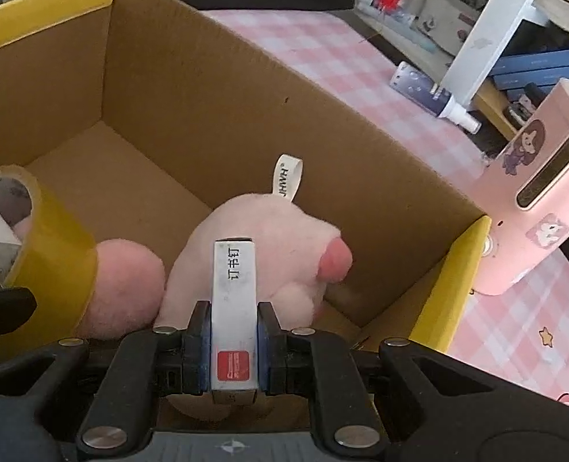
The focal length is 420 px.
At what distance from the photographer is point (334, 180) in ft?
0.667

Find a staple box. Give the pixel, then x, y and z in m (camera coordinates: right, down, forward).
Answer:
(235,323), at (-0.014, 0.027, 0.124)

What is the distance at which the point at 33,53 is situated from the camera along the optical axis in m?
0.187

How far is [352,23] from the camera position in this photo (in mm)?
564

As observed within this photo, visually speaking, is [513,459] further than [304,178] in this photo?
No

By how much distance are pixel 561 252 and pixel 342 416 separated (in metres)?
0.461

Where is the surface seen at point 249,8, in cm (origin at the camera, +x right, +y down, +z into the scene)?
(-3.7, -27.9, 48.7)

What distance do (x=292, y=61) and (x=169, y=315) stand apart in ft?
1.102

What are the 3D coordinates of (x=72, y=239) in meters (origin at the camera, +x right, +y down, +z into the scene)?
(-0.084, 0.004, 0.157)

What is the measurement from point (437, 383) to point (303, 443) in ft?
0.122

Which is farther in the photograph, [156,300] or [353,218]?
[353,218]

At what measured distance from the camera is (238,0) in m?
0.469

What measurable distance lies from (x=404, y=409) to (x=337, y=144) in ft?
0.462

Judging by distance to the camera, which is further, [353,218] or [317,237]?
[353,218]

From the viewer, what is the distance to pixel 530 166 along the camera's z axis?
249mm

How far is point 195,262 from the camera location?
181 mm

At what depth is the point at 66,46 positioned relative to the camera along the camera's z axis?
20.6cm

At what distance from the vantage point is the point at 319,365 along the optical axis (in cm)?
8.3
